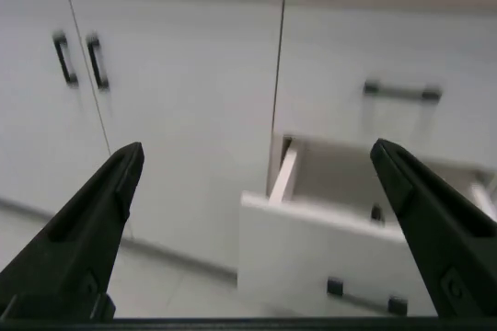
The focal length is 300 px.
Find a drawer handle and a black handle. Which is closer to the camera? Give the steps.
Drawer handle: pixel (428, 95), depth ≈ 43.0 cm
Black handle: pixel (60, 40), depth ≈ 57.2 cm
Compare the depths: 43.0 < 57.2
Closer: drawer handle
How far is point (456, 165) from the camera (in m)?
0.477
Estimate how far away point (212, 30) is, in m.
0.484
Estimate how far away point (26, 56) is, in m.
0.631
